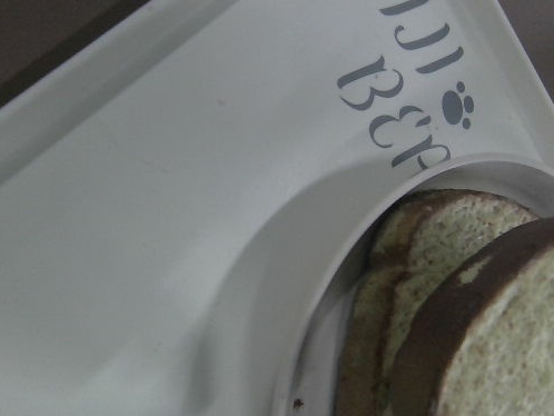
[request] Give an estimate of the distance between the surface at <323, 382> and the surface at <274, 27>.
a: 13 centimeters b: 21 centimeters c: 5 centimeters d: 8 centimeters
[reply] a
[request] Give an estimate of the distance between the surface at <461, 231> and the surface at <166, 317>.
a: 15 centimeters b: 11 centimeters
[reply] b
[request] Give an estimate of the distance between the surface at <475, 279> and the surface at <490, 374>.
a: 5 centimeters b: 1 centimeter c: 11 centimeters d: 3 centimeters
[reply] d
[request] Find the distance between the surface at <323, 382> and the camera.
a: 32 centimeters b: 11 centimeters c: 19 centimeters
[reply] c
[request] From the viewpoint of this shot, is the surface at <475, 279> under 30 centimeters away?
a: Yes b: No
[reply] a
[request] From where this photo was taken, how far away is the surface at <461, 231>?
a: 18 centimeters b: 81 centimeters c: 39 centimeters
[reply] a
